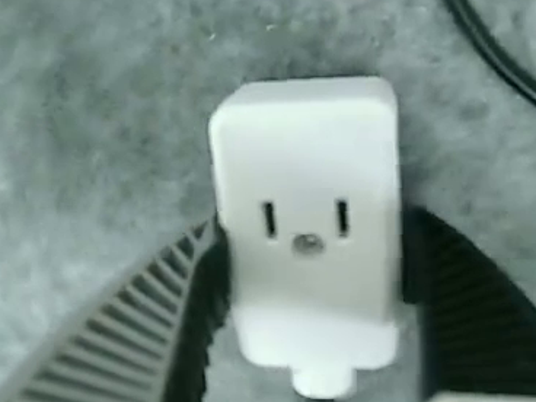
Input: will need to grip the white plug at pixel (305,147), how wide is it
In centimetres, please. Roughly is fine. Format: JSON
Output: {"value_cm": 3}
Input: Please, the length of the white plug at pixel (305,147)? In centimetres, please. Roughly is fine. Format: JSON
Output: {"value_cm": 6}
Input: I'd like the distance from the camera to the white plug at pixel (305,147). In centimetres, please. Roughly is fine. Format: JSON
Output: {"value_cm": 10}
